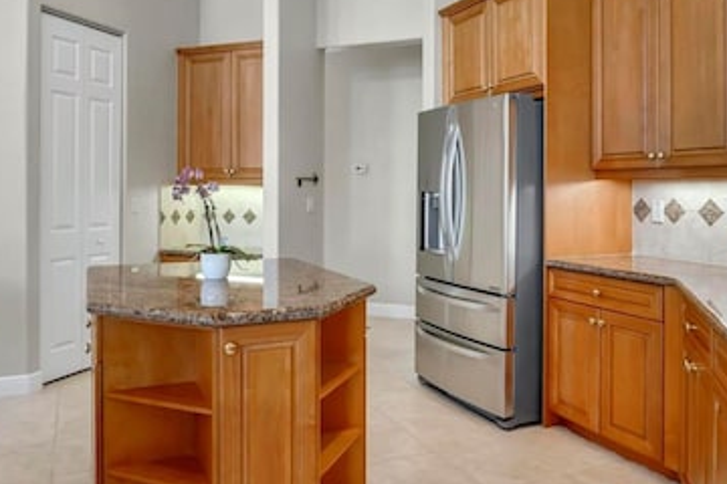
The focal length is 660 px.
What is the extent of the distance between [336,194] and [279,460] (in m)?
4.33

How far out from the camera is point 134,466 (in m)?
2.10

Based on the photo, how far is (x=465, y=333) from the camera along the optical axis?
3.61 m

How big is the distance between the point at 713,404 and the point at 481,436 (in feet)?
4.92

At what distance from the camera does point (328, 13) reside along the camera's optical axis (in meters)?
5.06

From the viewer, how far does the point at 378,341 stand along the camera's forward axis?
5330 millimetres

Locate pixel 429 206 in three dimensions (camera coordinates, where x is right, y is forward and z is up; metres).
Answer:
(0.37, 3.88, 0.21)

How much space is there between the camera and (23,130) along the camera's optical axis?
3769mm

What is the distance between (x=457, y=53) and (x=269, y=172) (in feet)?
4.87

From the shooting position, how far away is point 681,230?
11.1 feet

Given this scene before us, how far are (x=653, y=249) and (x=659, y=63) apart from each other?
38.1 inches

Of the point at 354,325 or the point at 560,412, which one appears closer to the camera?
the point at 354,325

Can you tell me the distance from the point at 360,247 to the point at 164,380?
4.08m

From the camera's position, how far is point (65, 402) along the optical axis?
381 cm

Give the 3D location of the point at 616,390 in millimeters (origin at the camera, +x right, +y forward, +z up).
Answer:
(1126, 3082, -657)

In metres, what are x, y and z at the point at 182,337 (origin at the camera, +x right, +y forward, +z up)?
(-0.61, 2.19, -0.32)

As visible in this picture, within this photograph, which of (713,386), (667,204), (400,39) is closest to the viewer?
(713,386)

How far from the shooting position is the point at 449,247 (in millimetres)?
3680

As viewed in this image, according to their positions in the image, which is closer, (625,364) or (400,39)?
(625,364)

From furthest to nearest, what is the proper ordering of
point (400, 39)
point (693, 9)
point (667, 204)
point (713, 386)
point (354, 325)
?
point (400, 39) > point (667, 204) > point (693, 9) > point (354, 325) > point (713, 386)

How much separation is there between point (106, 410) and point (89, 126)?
289cm

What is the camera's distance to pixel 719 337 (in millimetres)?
1950

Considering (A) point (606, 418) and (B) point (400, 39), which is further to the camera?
(B) point (400, 39)
